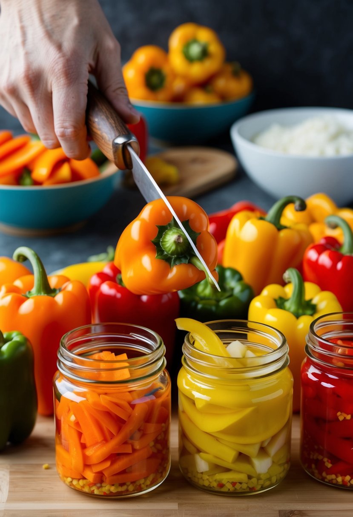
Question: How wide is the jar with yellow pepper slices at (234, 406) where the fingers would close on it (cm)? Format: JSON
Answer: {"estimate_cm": 8.2}

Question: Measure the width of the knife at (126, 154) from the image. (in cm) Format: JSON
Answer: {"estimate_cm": 2.4}

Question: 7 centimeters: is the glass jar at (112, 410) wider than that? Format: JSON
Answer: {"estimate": true}

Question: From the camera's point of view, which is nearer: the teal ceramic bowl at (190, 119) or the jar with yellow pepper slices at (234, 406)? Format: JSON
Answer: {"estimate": "jar with yellow pepper slices"}

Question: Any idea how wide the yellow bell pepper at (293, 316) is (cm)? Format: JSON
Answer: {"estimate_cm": 7.8}

